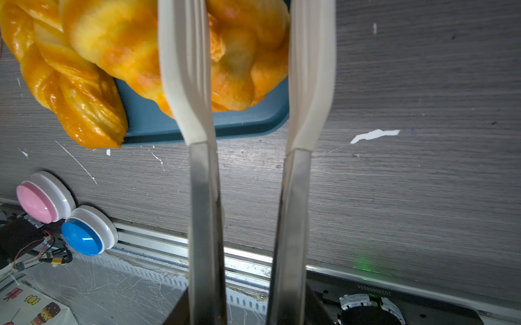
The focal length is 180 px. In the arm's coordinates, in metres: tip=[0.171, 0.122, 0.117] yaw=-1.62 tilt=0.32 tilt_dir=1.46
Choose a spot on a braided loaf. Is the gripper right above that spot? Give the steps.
Braided loaf: pixel (70, 84)
Going straight down, the gripper lands at: (279, 170)
Error right in the picture ≈ -0.182 m
Error up in the picture ≈ 0.076 m
Picture right, in the arm's axes = (cos(yaw), sin(yaw)) = (cos(-1.62), sin(-1.62)) = (-0.049, -0.999)
Picture up, in the arm's axes = (-sin(yaw), cos(yaw)) = (0.999, -0.049)
Move = error right × picture right + error up × picture up = -0.182 × (-0.049, -0.999) + 0.076 × (0.999, -0.049) = (0.085, 0.178) m
New position = tip + move = (0.171, 0.122) + (0.085, 0.178) = (0.256, 0.300) m
Distance to move = √(0.085² + 0.178²) = 0.197 m
Lined up (within 0.02 m)? 0.197 ≥ 0.02, so no
